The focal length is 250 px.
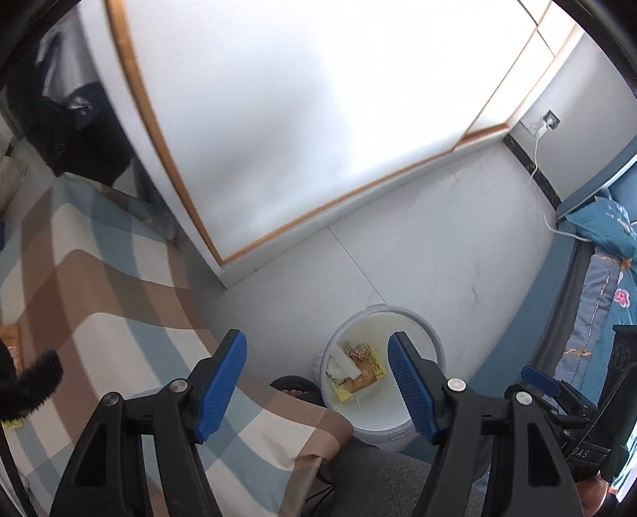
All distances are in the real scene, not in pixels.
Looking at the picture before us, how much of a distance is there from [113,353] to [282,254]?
1.597ft

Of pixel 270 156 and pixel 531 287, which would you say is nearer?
pixel 270 156

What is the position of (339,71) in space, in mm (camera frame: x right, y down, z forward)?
(24, -210, 226)

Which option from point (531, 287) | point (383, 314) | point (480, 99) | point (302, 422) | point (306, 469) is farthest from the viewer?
point (531, 287)

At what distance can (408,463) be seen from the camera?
0.189 m

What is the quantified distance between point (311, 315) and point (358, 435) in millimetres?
302

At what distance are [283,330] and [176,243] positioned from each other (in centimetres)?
29.7

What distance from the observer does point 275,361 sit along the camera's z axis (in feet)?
1.648

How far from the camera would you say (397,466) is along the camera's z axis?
0.188 metres

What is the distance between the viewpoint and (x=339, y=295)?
0.578 m

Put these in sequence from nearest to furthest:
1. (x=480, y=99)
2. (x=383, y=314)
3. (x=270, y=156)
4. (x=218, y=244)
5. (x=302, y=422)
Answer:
(x=302, y=422), (x=270, y=156), (x=383, y=314), (x=218, y=244), (x=480, y=99)

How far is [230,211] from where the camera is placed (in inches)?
13.48

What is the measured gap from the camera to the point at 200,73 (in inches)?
5.69

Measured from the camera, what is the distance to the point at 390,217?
2.237 feet

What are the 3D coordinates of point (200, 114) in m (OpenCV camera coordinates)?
(-0.104, -0.131, 0.182)

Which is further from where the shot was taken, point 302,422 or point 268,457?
point 302,422

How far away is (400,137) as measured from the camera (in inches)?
17.52

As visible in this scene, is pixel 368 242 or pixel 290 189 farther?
pixel 368 242

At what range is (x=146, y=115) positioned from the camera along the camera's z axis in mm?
144

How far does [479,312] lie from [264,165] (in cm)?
66.7

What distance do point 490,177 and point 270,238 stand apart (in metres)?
0.961

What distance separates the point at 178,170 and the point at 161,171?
2.1 cm

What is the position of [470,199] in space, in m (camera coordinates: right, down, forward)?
(0.542, -0.217, 0.772)
